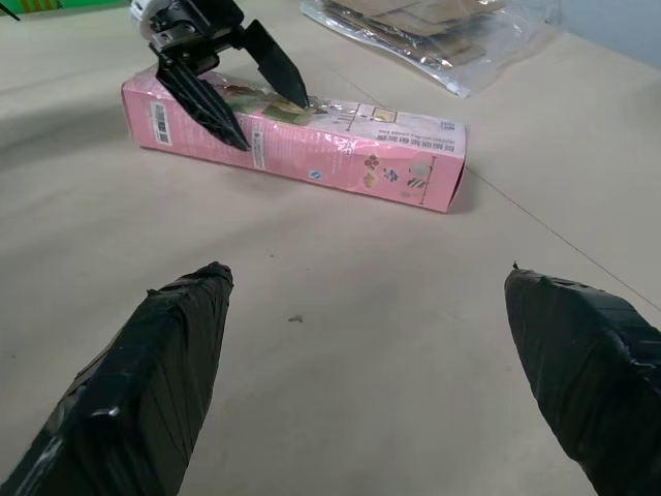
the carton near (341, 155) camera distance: 11.7 in
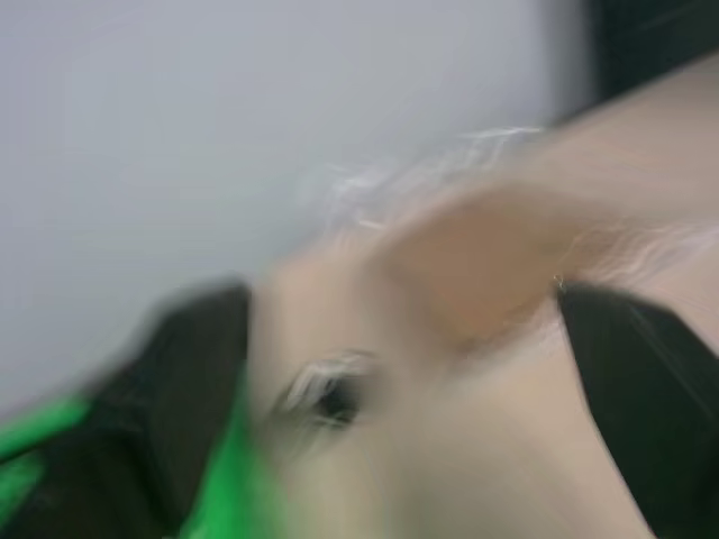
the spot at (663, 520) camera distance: 2.6 in
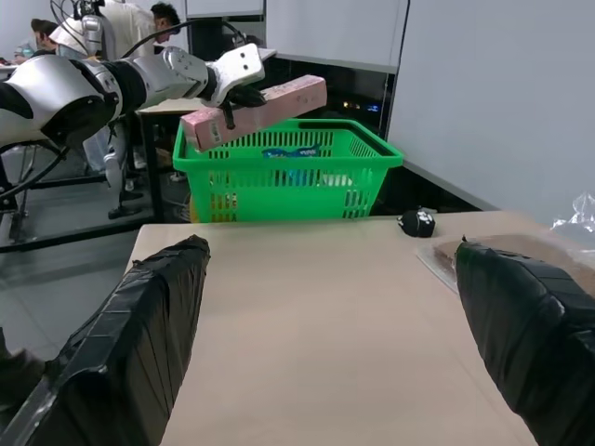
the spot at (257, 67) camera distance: 18.8 in
